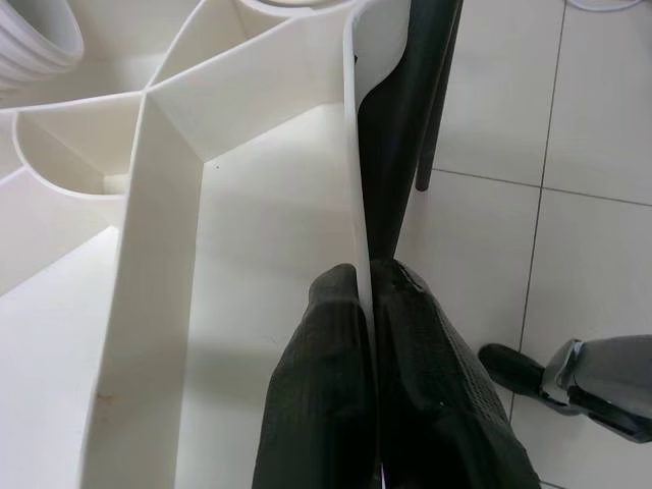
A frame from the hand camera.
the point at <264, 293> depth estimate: 0.128m
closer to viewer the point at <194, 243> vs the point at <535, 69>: the point at <194, 243>
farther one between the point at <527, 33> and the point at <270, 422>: the point at <527, 33>
